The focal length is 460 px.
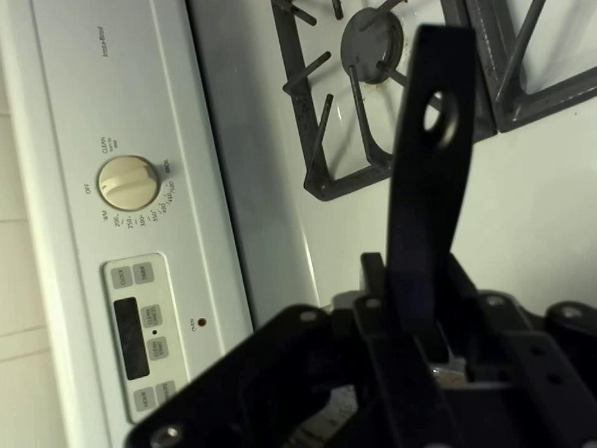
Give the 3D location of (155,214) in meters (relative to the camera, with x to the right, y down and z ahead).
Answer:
(-0.144, -0.010, 0.470)

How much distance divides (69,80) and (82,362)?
0.269 m

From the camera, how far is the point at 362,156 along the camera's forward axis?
1.613 ft

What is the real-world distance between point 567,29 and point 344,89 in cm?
23.1

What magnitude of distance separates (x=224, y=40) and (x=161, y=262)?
293 mm

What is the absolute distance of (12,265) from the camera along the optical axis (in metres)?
0.524

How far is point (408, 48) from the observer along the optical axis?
0.434 meters

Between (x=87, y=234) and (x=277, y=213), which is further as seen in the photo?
(x=277, y=213)

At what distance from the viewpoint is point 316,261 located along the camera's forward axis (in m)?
0.567

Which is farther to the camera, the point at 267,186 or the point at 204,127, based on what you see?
the point at 267,186

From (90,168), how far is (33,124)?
0.062m

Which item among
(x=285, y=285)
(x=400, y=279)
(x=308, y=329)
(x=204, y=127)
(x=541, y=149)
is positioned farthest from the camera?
(x=285, y=285)

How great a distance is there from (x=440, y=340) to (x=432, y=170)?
56 mm

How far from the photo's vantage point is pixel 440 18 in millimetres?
399

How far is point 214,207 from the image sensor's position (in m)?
0.494

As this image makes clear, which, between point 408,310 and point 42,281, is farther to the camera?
point 42,281

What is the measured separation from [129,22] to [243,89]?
151mm

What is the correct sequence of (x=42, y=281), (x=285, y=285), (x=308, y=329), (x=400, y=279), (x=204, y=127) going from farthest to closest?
(x=285, y=285) → (x=204, y=127) → (x=42, y=281) → (x=400, y=279) → (x=308, y=329)

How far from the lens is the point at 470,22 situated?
0.358 metres

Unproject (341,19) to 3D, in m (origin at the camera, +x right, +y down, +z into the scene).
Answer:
(0.046, -0.219, 0.487)

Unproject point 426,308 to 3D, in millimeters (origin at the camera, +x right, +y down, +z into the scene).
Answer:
(41, 27, 143)

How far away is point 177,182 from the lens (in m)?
0.482

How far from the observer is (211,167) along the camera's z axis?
1.629 feet
